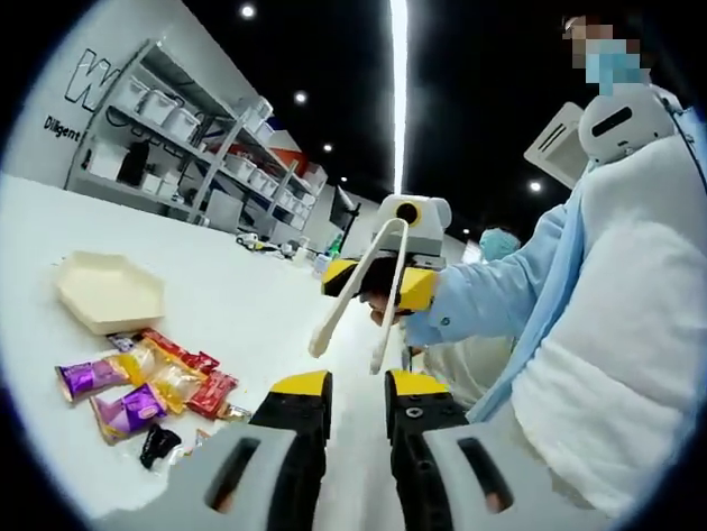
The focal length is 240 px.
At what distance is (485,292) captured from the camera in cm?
30.6

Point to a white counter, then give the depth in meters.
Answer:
[241,289], 0.606 meters

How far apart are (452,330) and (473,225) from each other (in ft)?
18.452

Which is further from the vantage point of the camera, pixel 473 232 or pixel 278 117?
pixel 473 232

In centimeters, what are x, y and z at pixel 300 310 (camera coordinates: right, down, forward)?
(-15.7, 13.2, 68.0)

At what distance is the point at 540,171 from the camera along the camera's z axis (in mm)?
2190

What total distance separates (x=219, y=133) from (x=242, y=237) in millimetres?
2312

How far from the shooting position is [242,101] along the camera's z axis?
2.139 m

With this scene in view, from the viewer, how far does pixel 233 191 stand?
10.853 feet

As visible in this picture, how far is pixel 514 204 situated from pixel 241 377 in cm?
439.2

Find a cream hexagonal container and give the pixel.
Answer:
[106, 293]

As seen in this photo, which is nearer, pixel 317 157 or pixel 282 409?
pixel 282 409

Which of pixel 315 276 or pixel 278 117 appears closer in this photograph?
pixel 315 276

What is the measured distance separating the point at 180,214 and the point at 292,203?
231.1cm

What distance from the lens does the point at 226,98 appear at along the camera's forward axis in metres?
2.212

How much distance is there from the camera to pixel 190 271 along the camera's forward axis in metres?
0.513

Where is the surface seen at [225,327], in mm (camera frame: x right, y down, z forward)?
(-230, 109, 370)

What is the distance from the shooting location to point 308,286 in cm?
106.6

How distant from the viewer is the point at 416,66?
5.649 feet
